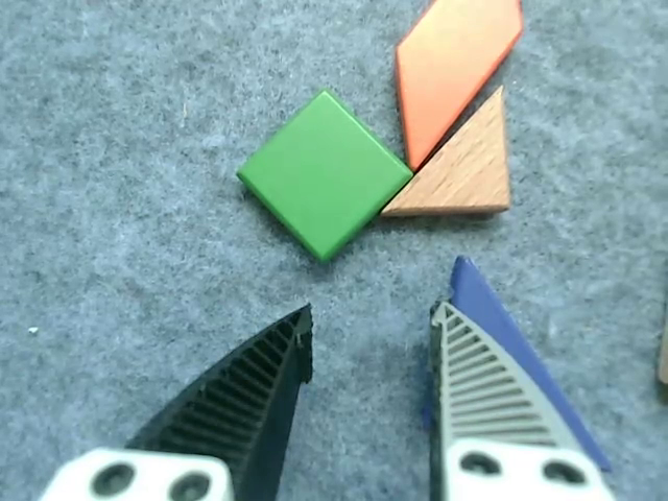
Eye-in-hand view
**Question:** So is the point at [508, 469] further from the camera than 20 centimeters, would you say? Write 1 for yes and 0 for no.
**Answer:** 0

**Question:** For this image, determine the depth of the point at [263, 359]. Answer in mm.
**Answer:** 104 millimeters

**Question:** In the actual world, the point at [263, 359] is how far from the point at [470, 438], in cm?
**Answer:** 4.7 centimeters

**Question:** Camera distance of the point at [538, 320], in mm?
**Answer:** 132 millimeters

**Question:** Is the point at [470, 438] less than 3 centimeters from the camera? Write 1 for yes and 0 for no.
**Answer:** 0

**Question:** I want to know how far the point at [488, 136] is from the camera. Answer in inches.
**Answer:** 5.1 inches

